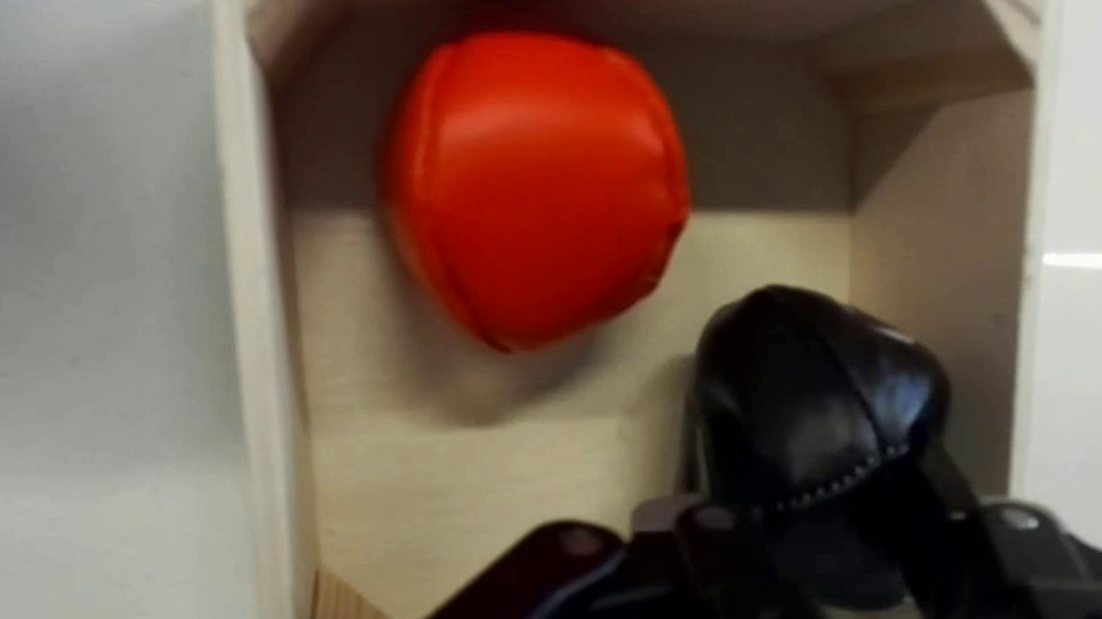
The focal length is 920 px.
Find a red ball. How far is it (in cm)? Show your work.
Location: (538, 188)
Edge pixels: (471, 34), (594, 326)
Size in the image = sqrt((594 - 471)^2 + (326 - 34)^2) = 317 px
Real size: about 5.2 cm
Depth = focal length * real size / size in the image = 920 * 5.2 / 317 = 15.1 cm
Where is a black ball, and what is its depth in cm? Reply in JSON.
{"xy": [812, 394], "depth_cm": 15.5}
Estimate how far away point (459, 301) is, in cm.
15.3
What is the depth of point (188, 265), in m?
0.175
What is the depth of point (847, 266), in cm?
21.4
